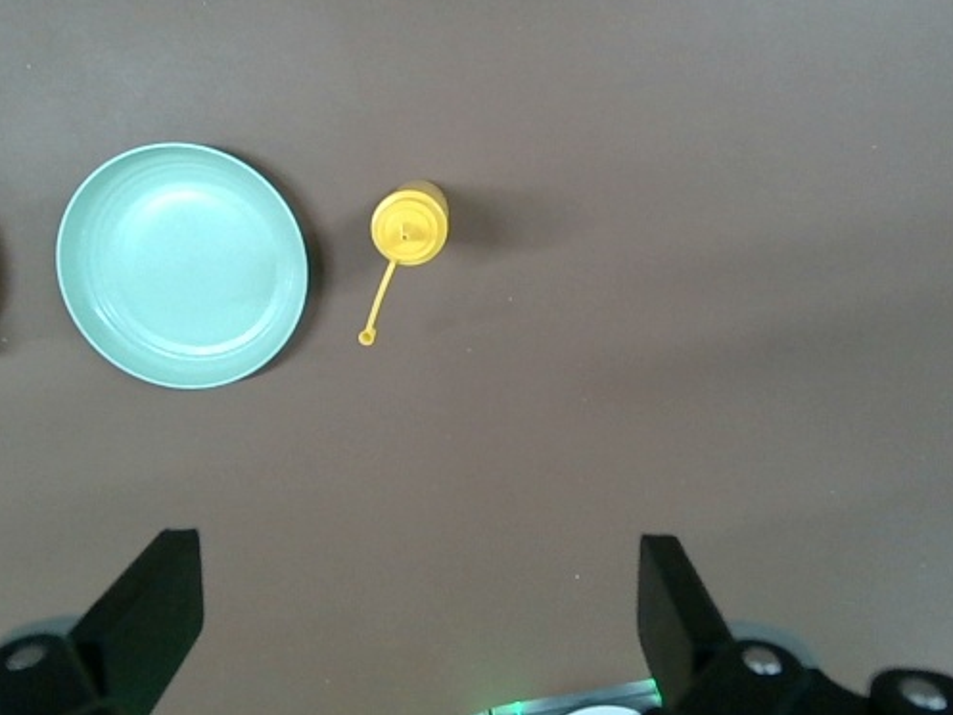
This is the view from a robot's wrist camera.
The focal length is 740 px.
### I'm curious how wide the mint-green plate is. Measure in cm.
19.8

